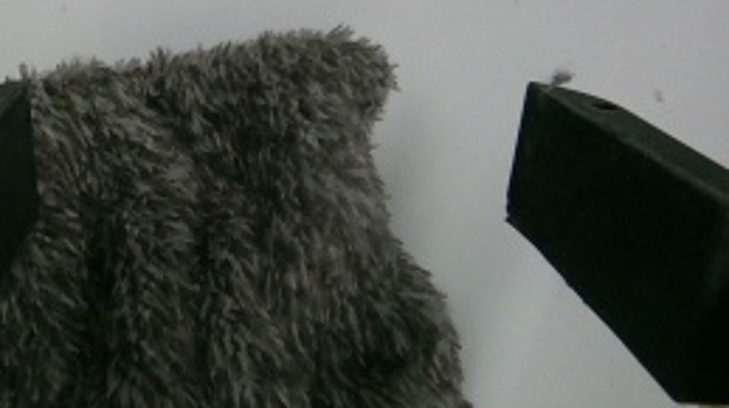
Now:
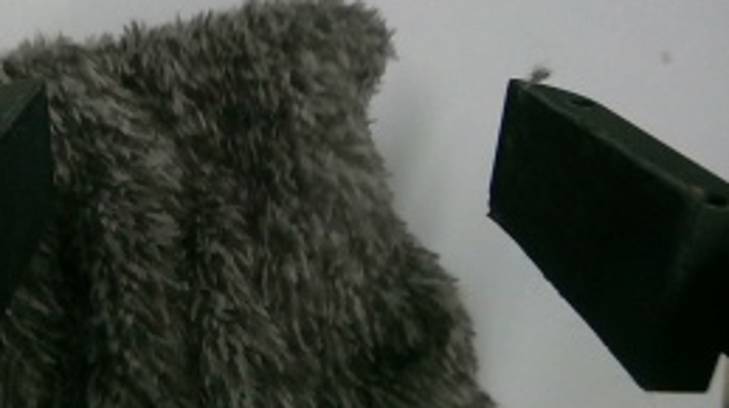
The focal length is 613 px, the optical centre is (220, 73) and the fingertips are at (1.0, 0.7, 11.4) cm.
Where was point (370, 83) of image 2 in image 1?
[372, 111]
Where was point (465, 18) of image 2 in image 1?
[469, 52]
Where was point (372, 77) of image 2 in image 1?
[374, 106]
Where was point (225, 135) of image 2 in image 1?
[237, 154]
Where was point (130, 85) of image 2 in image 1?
[154, 106]
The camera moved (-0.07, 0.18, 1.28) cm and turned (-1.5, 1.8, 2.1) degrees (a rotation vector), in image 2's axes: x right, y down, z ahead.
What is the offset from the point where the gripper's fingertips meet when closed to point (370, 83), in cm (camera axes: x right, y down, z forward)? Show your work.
Match in image 1: (372, 111)
Lens distortion: small
Corrected for the turn = (372, 111) rotated by (1.5, -1.8, -2.1) degrees = (353, 90)
Shift in x = 353 - 370 = -17 px
Pixels from centre = 353 - 220 = 133 px
Depth = (focal length * move right - pixels from centre * move ahead) / shift = (613 * (-0.07) - 133 * 1.28) / (-17) = (-42.91 - 170.24) / (-17) = -213.15 / (-17) = 12.5 cm
Right of the camera = (x - centre x) * depth / focal length = (370 - 220) * 12.5 / 613 = 3.1 cm
Down from the camera = (y - centre y) * depth / focal length = (83 - 73) * 12.5 / 613 = 0.2 cm
Offset = (right, down, depth) - fingertips = (3.1, 0.2, 12.5) - (1.0, 0.7, 11.4) = (2.1, -0.5, 1.1) cm
Would the fingertips close on that exact spot? maybe
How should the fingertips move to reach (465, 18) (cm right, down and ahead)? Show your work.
Match in image 1: (469, 52)
Lens distortion: small
Corrected for the turn = (469, 52) rotated by (1.5, -1.8, -2.1) degrees = (446, 28)
Shift in x = 446 - 465 = -19 px
Pixels from centre = 446 - 220 = 226 px
Depth = (focal length * move right - pixels from centre * move ahead) / shift = (613 * (-0.07) - 226 * 1.28) / (-19) = (-42.91 - 289.28) / (-19) = -332.19 / (-19) = 17.5 cm
Right of the camera = (x - centre x) * depth / focal length = (465 - 220) * 17.5 / 613 = 7.0 cm
Down from the camera = (y - centre y) * depth / focal length = (18 - 73) * 17.5 / 613 = -1.6 cm
Offset = (right, down, depth) - fingertips = (7.0, -1.6, 17.5) - (1.0, 0.7, 11.4) = (6.0, -2.3, 6.1) cm
Would the fingertips close on that exact spot? no
